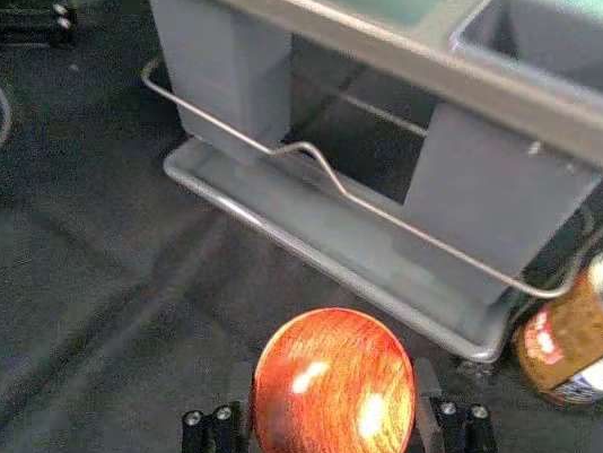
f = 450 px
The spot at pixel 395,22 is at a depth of 14.7 cm.
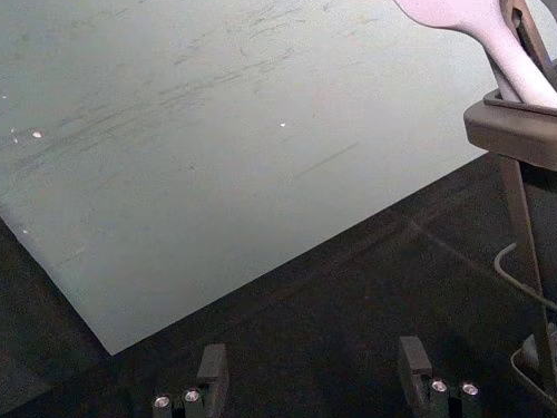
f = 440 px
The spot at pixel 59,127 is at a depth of 61.1 cm.
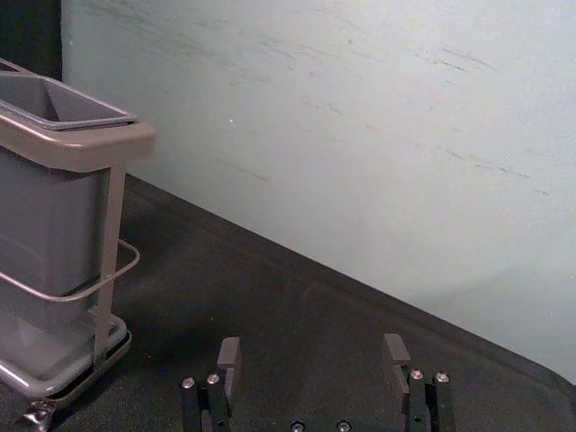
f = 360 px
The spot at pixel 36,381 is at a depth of 19.1 cm.
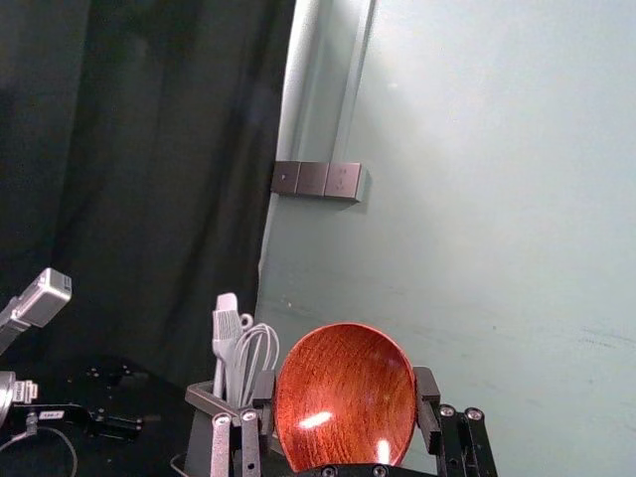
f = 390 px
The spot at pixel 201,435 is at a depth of 39.4 cm.
